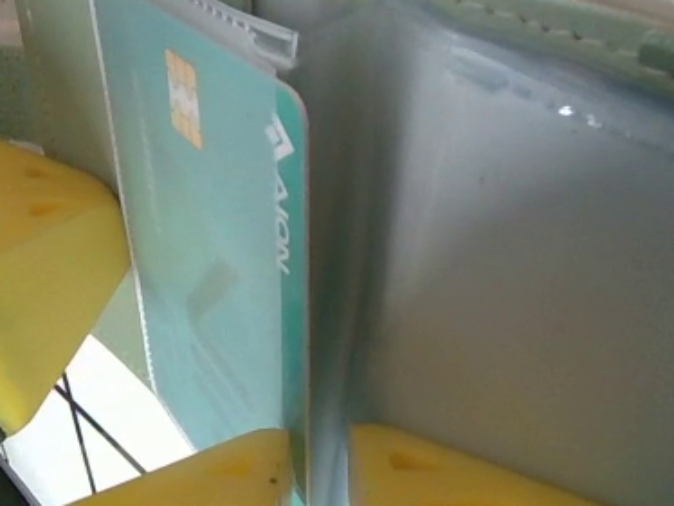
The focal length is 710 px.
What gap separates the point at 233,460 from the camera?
81mm

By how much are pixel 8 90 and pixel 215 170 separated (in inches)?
2.96

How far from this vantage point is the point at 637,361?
0.210 feet

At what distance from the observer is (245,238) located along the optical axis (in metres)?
0.087

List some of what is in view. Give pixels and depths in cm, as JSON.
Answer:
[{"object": "teal chip card", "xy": [218, 267], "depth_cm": 9.7}]

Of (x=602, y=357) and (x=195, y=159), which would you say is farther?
(x=195, y=159)

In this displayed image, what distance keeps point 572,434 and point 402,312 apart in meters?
0.022

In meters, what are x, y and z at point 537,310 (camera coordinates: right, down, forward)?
(0.019, 0.005, 0.069)

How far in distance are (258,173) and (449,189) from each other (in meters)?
0.022

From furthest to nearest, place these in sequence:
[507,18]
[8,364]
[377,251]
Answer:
1. [8,364]
2. [377,251]
3. [507,18]

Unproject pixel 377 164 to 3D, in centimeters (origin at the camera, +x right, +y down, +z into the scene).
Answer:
(0.4, -1.0, 7.7)

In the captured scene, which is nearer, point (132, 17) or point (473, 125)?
point (473, 125)

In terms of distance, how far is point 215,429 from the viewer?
0.397 ft

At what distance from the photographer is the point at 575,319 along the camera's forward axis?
0.219 feet

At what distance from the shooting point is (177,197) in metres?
0.099

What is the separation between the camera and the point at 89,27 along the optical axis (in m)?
0.107

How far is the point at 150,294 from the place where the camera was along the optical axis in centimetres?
12.5
